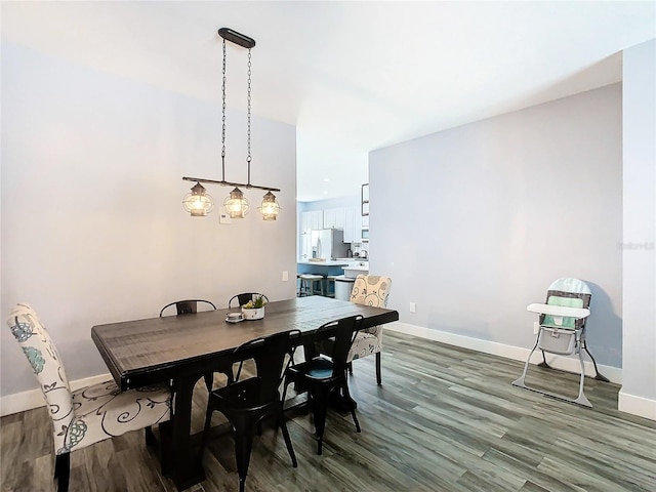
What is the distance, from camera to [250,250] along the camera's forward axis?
13.4 ft

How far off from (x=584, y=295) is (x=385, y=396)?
86.5 inches

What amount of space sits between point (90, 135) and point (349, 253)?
7.76m

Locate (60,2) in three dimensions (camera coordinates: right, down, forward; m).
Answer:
(-1.75, -1.60, 2.19)

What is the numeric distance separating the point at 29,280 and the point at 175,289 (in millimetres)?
1157

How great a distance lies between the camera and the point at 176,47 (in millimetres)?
2676

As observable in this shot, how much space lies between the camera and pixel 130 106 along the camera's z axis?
3.23 metres

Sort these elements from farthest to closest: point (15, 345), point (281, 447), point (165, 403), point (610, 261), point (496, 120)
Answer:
point (496, 120)
point (610, 261)
point (15, 345)
point (281, 447)
point (165, 403)

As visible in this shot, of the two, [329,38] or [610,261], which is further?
[610,261]

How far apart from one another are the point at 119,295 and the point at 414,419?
2.85 m

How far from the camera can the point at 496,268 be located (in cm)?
409

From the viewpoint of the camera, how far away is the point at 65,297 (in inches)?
115

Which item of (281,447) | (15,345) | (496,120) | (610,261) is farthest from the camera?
(496,120)

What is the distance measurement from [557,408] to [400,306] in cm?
251

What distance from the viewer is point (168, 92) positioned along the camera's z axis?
3445mm

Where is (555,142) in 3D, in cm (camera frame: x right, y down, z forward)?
(247, -112, 363)

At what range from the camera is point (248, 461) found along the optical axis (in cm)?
191

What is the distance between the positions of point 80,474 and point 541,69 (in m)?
4.58

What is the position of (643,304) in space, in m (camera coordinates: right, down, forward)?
(2.48, 0.46, 2.62)

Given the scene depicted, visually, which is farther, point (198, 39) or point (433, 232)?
point (433, 232)

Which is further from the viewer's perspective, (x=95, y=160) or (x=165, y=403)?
(x=95, y=160)

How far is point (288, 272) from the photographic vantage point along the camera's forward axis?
14.6 feet

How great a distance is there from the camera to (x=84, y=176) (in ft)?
9.86
